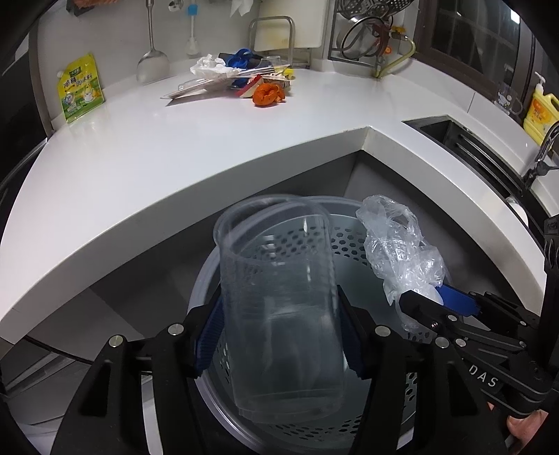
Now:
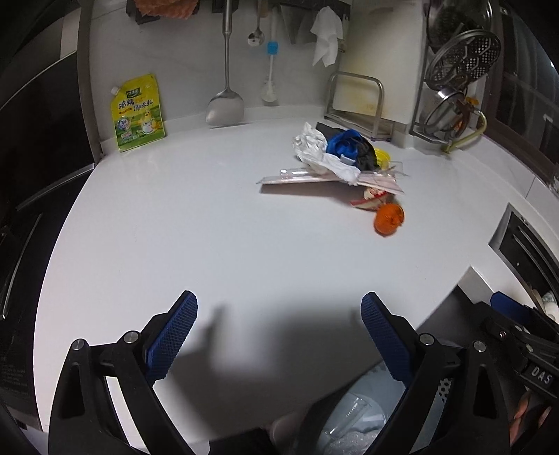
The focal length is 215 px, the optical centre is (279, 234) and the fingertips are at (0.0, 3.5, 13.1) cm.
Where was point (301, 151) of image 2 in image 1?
[194, 68]
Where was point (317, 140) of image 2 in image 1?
[212, 61]
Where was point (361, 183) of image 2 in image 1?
[241, 76]
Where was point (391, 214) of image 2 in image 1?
[265, 89]
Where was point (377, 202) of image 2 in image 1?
[256, 87]
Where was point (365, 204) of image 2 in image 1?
[248, 92]
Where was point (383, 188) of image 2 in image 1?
[262, 76]
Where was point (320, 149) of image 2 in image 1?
[213, 65]
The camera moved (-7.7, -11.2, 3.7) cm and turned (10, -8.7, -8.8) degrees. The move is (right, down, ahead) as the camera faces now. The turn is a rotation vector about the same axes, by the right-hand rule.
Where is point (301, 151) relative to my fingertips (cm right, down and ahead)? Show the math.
In image 1: (194, 68)
Lens distortion: too large to triangulate
Estimated depth ≈ 24.1 cm
Right of the camera ≈ 2.6 cm
Down from the camera ≈ -9.8 cm
From the fingertips = (right, down, depth) − fingertips = (2.6, -9.8, 24.1) − (0.0, 3.5, 13.1) = (2.6, -13.3, 11.0) cm
Between the fingers? no
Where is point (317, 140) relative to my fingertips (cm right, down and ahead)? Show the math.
In image 1: (212, 61)
Lens distortion: too large to triangulate
Estimated depth ≈ 25.8 cm
Right of the camera ≈ 4.9 cm
Down from the camera ≈ -12.1 cm
From the fingertips = (right, down, depth) − fingertips = (4.9, -12.1, 25.8) − (0.0, 3.5, 13.1) = (4.9, -15.6, 12.7) cm
Between the fingers? no
